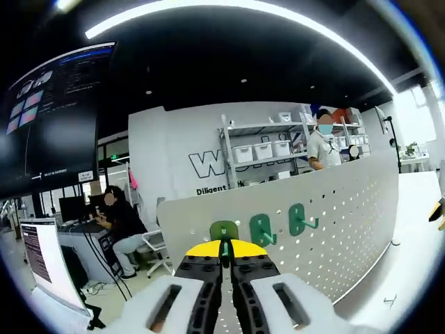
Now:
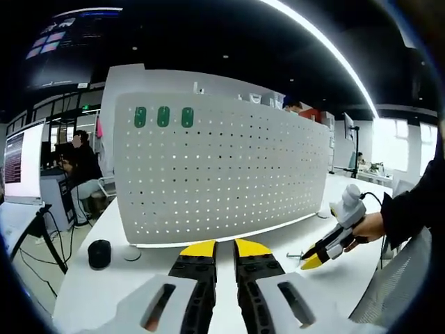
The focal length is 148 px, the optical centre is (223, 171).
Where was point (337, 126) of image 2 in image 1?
[365, 119]
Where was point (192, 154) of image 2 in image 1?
[304, 263]
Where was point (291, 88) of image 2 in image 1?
[314, 95]
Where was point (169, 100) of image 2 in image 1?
[264, 202]
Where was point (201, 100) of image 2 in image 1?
[311, 185]
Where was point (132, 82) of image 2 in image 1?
[156, 127]
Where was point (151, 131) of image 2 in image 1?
hidden
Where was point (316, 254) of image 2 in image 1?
out of view
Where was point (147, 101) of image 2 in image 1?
[223, 213]
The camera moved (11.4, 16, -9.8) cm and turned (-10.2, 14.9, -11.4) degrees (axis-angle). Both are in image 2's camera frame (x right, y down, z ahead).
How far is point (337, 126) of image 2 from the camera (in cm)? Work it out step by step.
Match in image 1: (365, 119)
Lens distortion: too large to triangulate
Depth ≈ 399.3 cm
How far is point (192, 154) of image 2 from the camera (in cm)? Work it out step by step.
Match in image 1: (304, 263)
Lens distortion: too large to triangulate
Depth ≈ 31.1 cm
